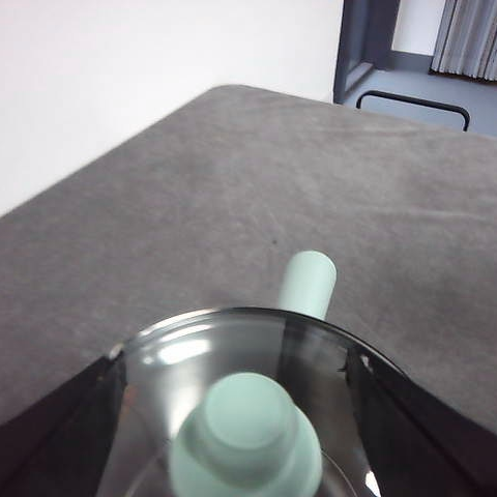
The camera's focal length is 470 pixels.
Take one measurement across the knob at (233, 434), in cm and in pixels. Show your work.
True span ≈ 4.8 cm
Endpoints: (176, 434), (316, 434)
Span in pixels = 316 - 176 = 140 px
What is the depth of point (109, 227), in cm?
51.6
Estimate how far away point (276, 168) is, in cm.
61.2
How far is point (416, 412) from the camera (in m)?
0.085
